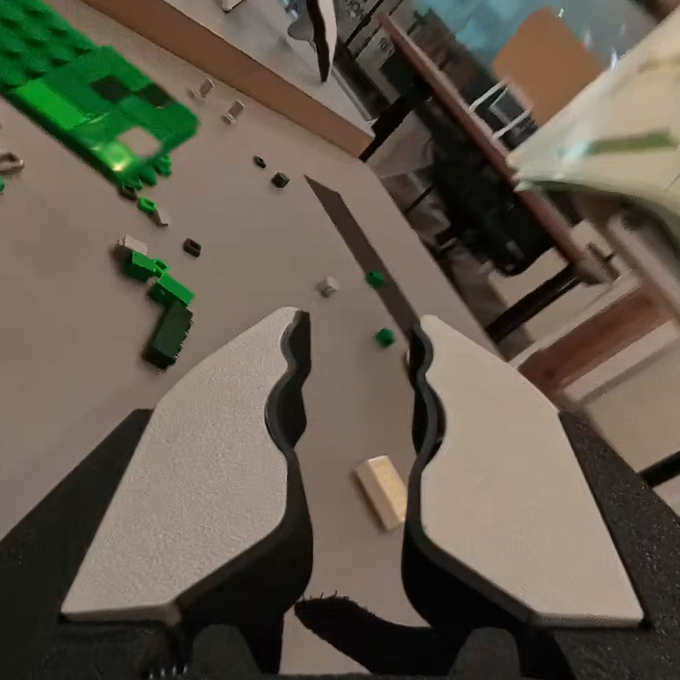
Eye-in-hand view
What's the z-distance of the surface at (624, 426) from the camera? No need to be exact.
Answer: Its depth is about 342 centimeters.
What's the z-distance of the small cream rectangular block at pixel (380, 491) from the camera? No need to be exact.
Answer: Its depth is about 24 centimeters.
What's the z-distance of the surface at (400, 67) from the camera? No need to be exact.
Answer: Its depth is about 196 centimeters.
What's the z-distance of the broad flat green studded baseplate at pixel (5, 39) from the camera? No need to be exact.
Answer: Its depth is about 14 centimeters.
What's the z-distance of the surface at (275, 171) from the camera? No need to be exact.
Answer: Its depth is about 42 centimeters.
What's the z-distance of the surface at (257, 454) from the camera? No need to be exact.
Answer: Its depth is about 8 centimeters.
